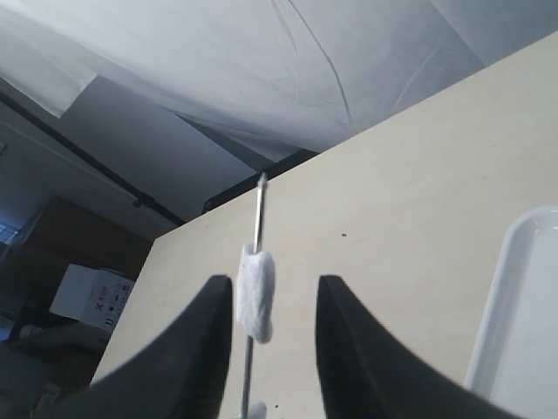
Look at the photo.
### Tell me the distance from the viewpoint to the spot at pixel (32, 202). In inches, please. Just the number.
86.2

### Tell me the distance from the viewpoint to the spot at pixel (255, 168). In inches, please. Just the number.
55.9

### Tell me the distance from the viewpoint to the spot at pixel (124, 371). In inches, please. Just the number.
2.8

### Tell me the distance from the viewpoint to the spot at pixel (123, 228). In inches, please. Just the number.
86.2

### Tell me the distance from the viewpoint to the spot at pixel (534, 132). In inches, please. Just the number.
16.6

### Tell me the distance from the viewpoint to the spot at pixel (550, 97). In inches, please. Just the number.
16.9

